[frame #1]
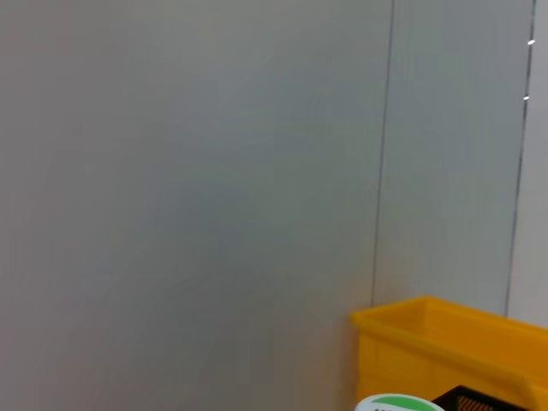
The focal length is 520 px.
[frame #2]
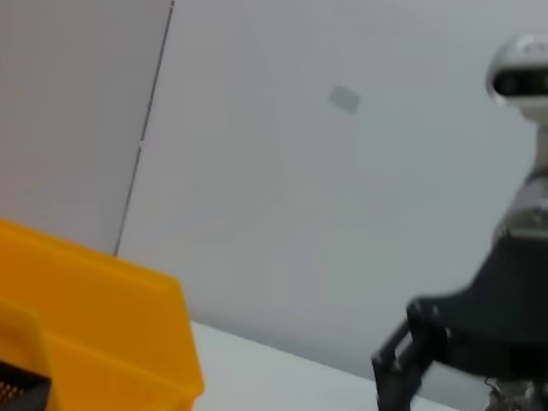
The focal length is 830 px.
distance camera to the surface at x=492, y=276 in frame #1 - 83.3cm
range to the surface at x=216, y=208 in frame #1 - 44.6cm
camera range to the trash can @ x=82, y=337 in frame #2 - 53.2cm
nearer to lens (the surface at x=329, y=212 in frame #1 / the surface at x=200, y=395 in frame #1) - the surface at x=200, y=395 in frame #1
